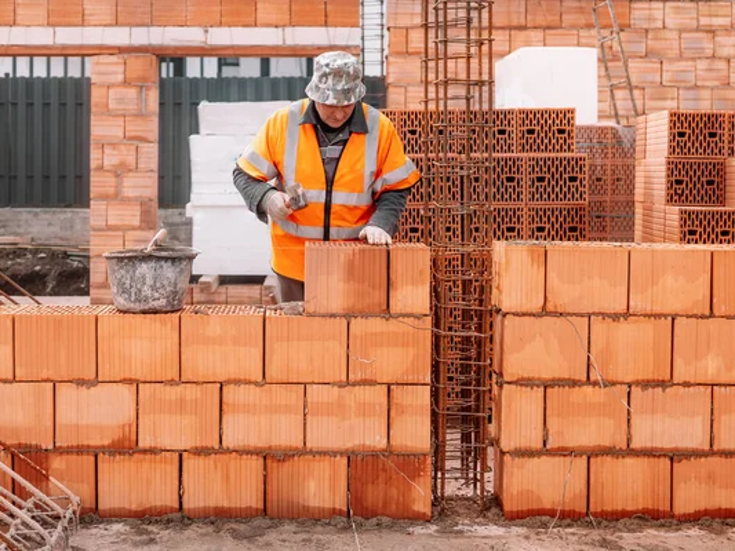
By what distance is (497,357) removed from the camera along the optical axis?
5204mm

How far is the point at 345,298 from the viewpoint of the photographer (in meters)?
4.91

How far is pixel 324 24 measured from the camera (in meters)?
11.2

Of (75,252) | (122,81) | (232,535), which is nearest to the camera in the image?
(232,535)

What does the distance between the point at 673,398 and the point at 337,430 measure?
5.23 ft

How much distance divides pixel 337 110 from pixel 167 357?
1.52m

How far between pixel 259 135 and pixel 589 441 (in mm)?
2274

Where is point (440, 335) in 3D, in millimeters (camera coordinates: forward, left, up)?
(5268, -364, -299)

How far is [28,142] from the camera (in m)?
18.6

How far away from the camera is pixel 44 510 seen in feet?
15.9

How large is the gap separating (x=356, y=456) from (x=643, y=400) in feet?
4.52

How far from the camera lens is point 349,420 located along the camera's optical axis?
4941mm

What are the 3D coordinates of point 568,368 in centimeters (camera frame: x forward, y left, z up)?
(498, -95, -44)

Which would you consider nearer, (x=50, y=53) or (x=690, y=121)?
(x=690, y=121)

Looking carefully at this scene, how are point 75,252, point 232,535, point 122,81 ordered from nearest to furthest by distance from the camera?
point 232,535, point 122,81, point 75,252

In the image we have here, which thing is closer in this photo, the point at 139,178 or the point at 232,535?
the point at 232,535

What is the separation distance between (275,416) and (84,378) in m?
0.90

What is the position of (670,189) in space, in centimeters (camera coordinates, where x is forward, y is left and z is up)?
(849, -243, 69)

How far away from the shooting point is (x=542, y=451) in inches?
198

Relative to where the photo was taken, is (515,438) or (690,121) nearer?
(515,438)

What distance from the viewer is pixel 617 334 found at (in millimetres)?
4962

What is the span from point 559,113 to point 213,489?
471 centimetres

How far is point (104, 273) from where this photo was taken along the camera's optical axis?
37.7 feet
